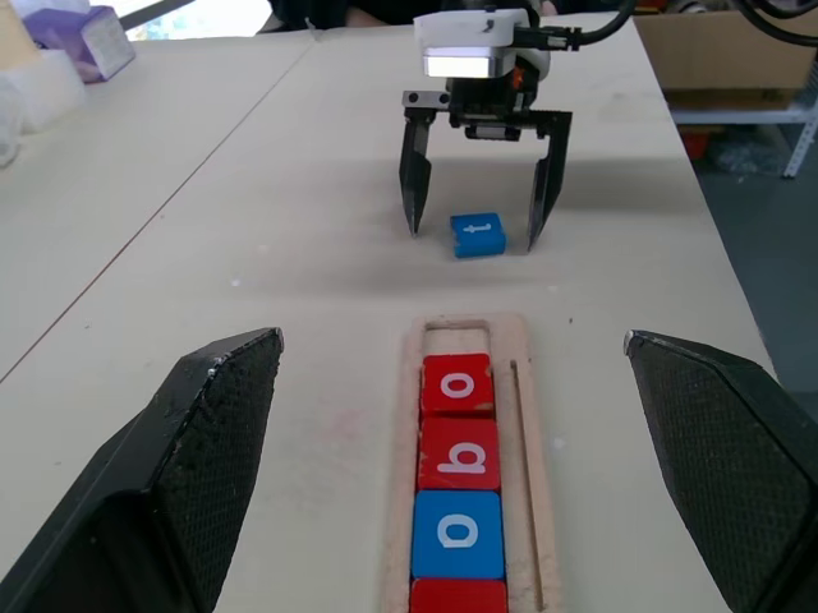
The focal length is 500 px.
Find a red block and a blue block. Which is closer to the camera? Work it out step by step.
Red block: at (458, 447), depth ≈ 20.1 cm
Blue block: at (458, 524), depth ≈ 18.0 cm
Comparison: 18.0 < 20.1
Answer: blue block
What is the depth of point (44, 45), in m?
0.531
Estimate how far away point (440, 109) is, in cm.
28.2
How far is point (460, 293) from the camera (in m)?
0.271
